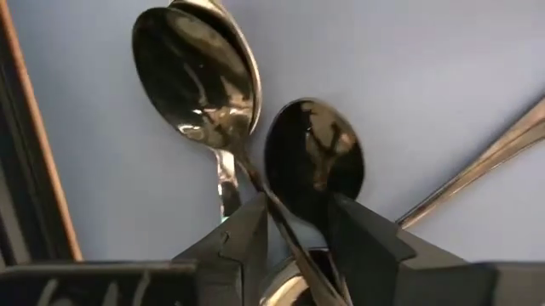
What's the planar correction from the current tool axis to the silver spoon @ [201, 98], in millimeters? left: 39 mm, up: 40 mm
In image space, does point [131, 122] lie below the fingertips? no
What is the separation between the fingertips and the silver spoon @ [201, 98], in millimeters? 57 mm
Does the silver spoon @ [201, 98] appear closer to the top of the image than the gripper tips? yes
